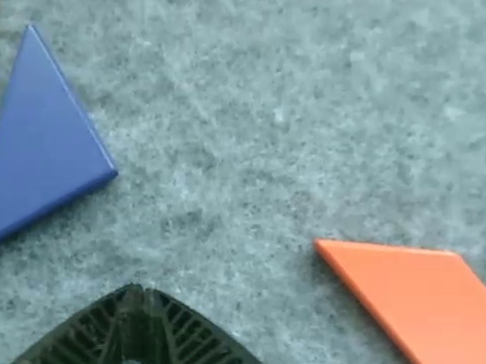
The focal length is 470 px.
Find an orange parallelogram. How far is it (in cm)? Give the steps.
Location: (425, 309)
Edge pixels: (386, 334), (468, 266)
Apparent size = √((468 − 386)² + (334 − 266)²) = 107 px
Actual size ≈ 2.7 cm
Distance from the camera = focal length × actual size ÷ apparent size = 470 × 2.7 ÷ 107 = 11.9 cm
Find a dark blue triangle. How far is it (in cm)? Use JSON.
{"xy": [32, 146], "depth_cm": 12.3}
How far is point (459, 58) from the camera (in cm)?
13.8
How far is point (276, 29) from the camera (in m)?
0.138
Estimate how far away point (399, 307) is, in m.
0.121
